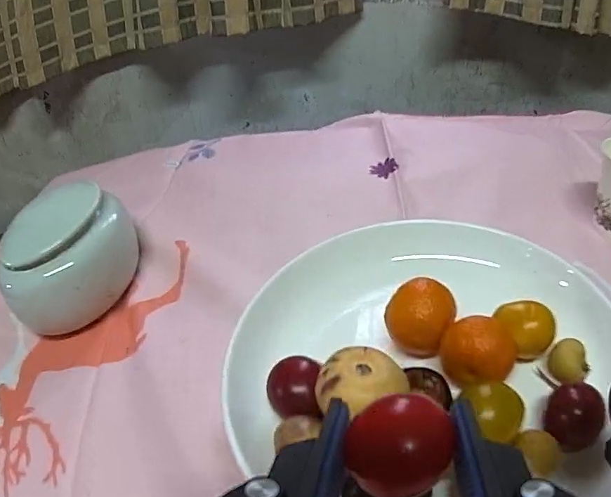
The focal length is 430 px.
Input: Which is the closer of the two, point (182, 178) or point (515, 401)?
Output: Point (515, 401).
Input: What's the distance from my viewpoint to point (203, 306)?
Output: ~32.4 cm.
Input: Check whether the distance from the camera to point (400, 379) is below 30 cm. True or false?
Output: True.
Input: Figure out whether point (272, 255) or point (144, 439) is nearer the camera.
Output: Point (144, 439).
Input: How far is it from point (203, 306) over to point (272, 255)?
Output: ~7.1 cm.
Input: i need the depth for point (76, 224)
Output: ~30.6 cm.
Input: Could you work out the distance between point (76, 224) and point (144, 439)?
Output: ~16.9 cm.
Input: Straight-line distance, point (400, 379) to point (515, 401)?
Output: ~6.6 cm.
